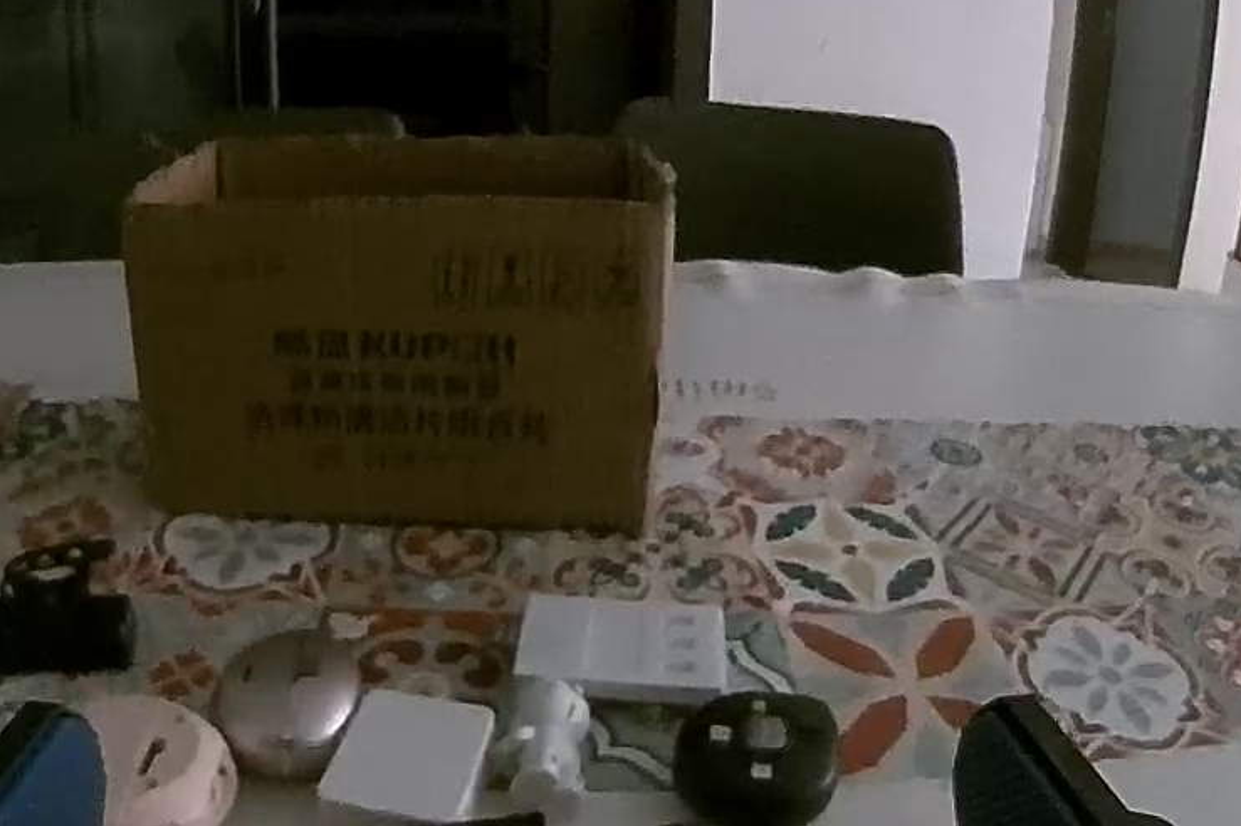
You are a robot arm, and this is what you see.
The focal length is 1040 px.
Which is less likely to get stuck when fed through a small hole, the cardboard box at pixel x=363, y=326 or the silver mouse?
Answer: the silver mouse
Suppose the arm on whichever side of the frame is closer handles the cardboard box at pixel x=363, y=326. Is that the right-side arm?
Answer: no
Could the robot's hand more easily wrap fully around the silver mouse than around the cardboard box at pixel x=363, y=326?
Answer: yes
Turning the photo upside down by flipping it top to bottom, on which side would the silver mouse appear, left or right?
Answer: left
